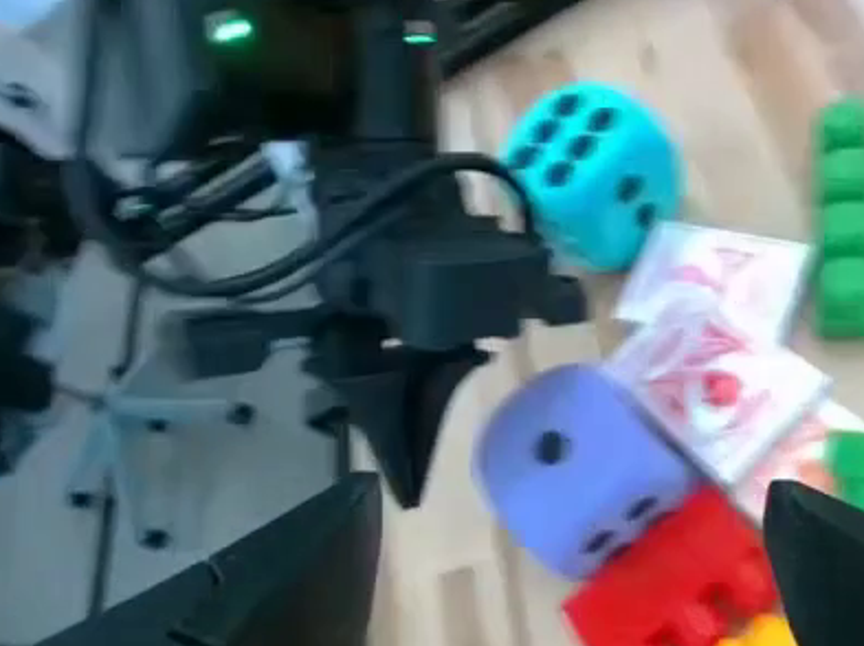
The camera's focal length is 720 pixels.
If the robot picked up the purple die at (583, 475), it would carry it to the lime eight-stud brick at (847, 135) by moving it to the right in the frame.
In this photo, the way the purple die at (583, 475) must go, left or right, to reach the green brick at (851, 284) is right.
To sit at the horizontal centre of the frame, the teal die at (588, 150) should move left.
